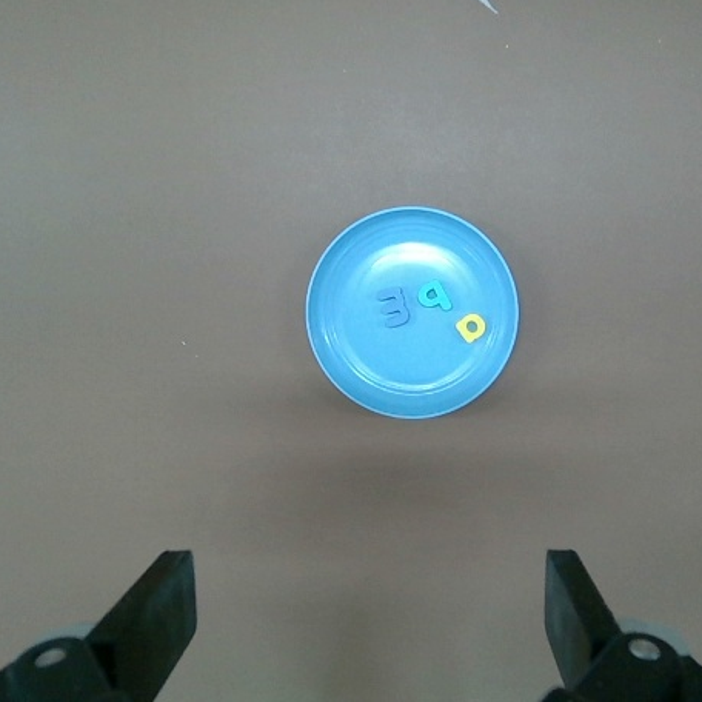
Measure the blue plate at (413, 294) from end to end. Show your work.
True size ≈ 19.6 cm
Endpoints: (337, 238), (486, 387)
Size in pixels = √((486 - 337)² + (387 - 238)²) = 211 px
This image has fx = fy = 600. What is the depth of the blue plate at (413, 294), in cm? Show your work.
Distance from the camera = focal length · true size / size in pixels = 600 · 19.6 / 211 = 55.7 cm
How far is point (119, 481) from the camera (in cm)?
60.9
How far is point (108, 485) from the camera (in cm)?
61.0
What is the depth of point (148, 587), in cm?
12.9
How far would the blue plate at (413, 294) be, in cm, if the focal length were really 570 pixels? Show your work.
Distance from the camera = focal length · true size / size in pixels = 570 · 19.6 / 211 = 52.9 cm
